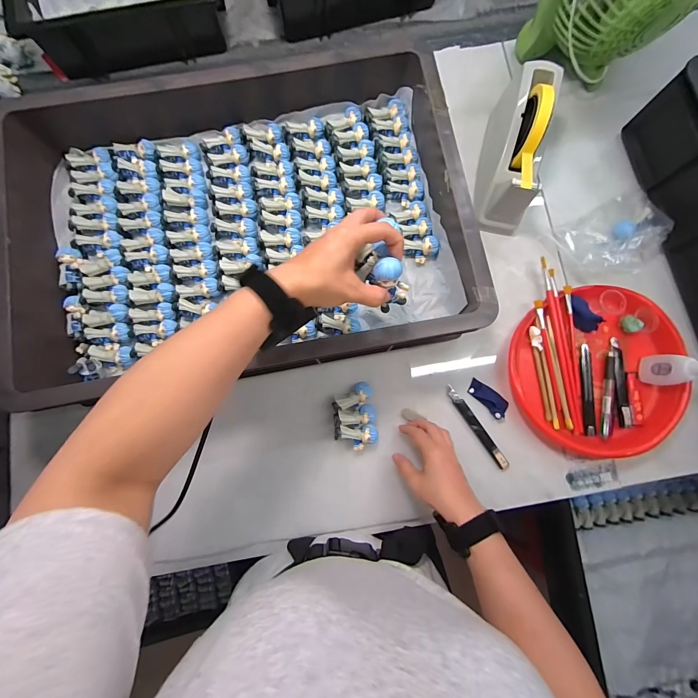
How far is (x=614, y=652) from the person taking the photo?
613 millimetres

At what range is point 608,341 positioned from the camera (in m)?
0.50

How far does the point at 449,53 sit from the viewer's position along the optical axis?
57.1cm

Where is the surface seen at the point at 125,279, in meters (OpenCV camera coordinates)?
(-0.313, -0.097, 0.456)

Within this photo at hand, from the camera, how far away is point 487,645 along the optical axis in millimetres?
224

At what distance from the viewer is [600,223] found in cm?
52.8

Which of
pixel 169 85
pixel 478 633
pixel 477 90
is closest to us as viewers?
pixel 478 633

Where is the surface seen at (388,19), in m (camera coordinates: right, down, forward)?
(0.071, -0.590, 0.582)

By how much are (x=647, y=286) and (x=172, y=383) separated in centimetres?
70.1

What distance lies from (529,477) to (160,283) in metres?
0.60

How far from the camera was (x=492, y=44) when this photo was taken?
58.2 cm

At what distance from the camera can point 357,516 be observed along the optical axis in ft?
1.54

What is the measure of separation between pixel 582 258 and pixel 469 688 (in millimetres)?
539

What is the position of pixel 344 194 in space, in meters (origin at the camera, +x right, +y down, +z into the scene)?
(-0.006, -0.231, 0.485)

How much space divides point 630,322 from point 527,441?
236mm

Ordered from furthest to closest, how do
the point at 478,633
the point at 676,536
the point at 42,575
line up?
the point at 676,536 → the point at 478,633 → the point at 42,575

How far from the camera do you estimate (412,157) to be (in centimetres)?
48.8

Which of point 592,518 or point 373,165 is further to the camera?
point 592,518

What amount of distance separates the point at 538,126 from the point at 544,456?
46.1cm

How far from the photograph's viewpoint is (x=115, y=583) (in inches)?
6.85

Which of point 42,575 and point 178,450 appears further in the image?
point 178,450

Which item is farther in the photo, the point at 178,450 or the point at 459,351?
the point at 459,351

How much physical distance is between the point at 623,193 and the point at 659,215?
2.50 inches
